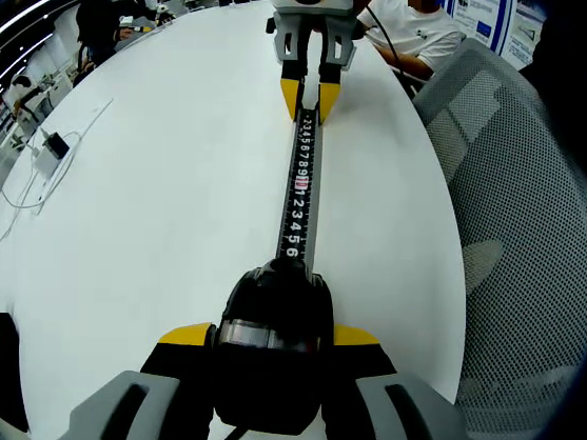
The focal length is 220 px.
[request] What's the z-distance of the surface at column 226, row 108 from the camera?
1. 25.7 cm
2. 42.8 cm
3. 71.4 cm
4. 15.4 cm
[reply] 1. 25.7 cm
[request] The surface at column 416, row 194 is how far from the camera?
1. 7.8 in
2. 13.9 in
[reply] 1. 7.8 in
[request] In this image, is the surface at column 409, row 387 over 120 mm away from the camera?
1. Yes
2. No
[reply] 2. No
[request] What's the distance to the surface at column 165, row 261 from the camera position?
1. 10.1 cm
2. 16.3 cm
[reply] 2. 16.3 cm
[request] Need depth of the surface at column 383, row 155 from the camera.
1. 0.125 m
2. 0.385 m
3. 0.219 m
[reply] 3. 0.219 m
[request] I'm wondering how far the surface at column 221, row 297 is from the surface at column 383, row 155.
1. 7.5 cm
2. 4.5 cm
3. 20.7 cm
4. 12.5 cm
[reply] 3. 20.7 cm
